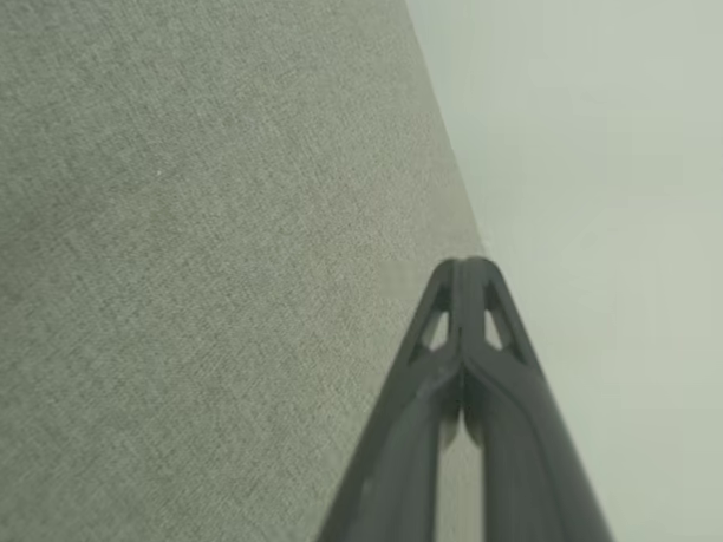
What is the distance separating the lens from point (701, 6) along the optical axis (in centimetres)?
46.4

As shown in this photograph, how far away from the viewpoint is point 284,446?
19.7cm

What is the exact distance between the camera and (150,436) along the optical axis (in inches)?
6.25

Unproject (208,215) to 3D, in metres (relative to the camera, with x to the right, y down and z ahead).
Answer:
(-0.044, -0.017, 0.176)

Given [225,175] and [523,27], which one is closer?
[225,175]

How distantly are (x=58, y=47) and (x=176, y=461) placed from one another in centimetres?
10.7

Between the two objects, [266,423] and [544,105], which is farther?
[544,105]

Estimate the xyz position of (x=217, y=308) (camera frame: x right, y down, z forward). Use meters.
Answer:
(-0.041, 0.011, 0.178)

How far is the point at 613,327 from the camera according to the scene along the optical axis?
0.692 metres

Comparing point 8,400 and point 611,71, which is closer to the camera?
point 8,400

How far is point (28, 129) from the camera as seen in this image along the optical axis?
136 mm

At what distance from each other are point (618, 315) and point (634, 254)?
0.092 m

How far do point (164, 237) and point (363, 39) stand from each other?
0.159 meters

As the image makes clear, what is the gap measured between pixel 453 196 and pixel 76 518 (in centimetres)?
27.6

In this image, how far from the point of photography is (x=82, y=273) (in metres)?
0.146

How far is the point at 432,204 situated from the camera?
0.332m

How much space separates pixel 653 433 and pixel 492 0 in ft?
2.014

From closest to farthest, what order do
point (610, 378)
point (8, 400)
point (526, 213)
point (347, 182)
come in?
point (8, 400) → point (347, 182) → point (526, 213) → point (610, 378)

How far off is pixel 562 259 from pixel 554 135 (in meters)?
0.157

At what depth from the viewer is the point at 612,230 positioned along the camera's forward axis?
620mm

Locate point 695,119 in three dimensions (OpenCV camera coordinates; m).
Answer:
(0.331, -0.150, 0.521)

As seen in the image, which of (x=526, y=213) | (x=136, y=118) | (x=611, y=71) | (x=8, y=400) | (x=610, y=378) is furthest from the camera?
(x=610, y=378)

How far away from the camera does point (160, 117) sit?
0.164 metres
